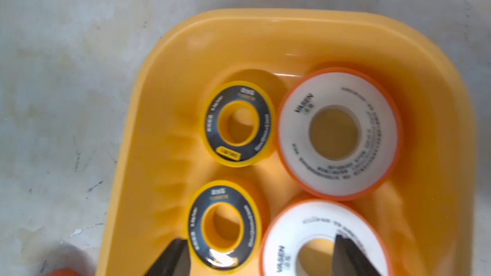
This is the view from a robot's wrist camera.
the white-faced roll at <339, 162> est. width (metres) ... 0.069
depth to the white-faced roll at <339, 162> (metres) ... 0.152
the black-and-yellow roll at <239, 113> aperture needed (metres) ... 0.047
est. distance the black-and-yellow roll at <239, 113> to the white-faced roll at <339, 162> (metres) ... 0.071
